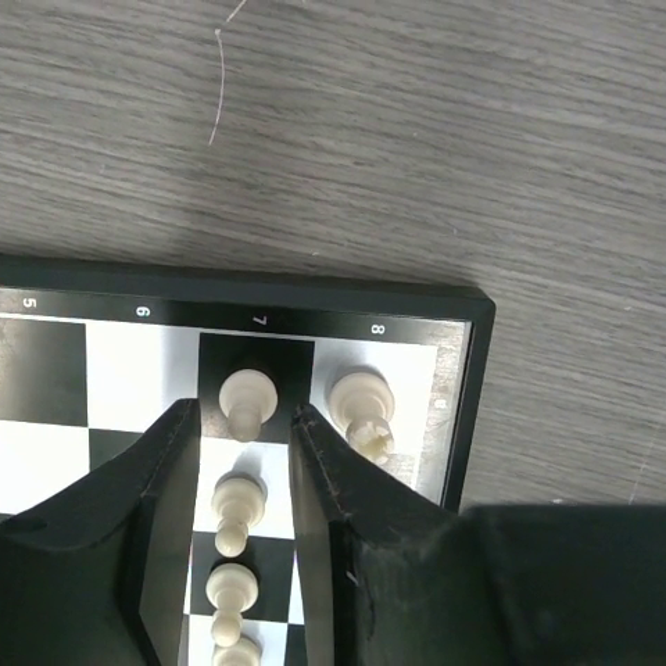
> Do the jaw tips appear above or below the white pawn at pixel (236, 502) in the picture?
The jaw tips appear above the white pawn at pixel (236, 502) in the picture.
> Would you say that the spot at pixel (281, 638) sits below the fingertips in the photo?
Yes.
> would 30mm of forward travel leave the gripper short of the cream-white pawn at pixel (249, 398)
no
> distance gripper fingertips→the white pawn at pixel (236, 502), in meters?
Something like 0.036m.
